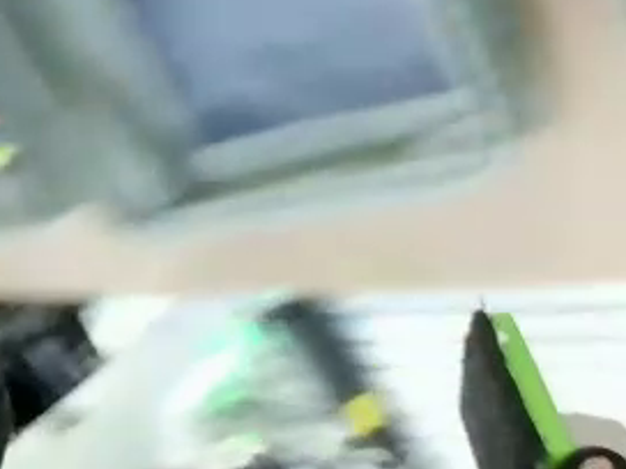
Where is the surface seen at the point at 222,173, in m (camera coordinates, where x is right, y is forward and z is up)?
(-0.059, 0.549, 0.040)

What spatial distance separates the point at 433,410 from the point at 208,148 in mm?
392

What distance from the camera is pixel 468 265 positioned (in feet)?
1.659

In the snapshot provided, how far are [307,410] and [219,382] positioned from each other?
9.9 centimetres

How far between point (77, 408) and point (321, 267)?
38.5 cm

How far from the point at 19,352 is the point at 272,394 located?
6.785 ft

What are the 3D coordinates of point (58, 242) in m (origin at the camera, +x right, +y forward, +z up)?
(-0.226, 0.733, -0.010)

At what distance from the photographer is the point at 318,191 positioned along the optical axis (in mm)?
439

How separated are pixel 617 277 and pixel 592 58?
0.128 metres

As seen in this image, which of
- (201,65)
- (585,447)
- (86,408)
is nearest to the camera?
(585,447)

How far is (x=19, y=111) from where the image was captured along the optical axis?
1.864ft

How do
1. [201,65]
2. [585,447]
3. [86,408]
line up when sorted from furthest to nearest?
1. [86,408]
2. [201,65]
3. [585,447]

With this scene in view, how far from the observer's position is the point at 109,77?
54.0 cm

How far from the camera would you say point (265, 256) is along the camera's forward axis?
0.595m

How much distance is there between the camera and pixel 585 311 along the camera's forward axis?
0.659 m

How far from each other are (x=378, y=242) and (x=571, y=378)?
0.274 m

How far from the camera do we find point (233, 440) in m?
0.914

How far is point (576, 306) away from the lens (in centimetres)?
66.3

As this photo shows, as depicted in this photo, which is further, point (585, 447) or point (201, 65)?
point (201, 65)

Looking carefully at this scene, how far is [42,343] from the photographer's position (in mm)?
2802

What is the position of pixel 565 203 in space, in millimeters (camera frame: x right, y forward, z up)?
(138, 447, 14)

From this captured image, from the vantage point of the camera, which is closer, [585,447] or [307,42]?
[585,447]
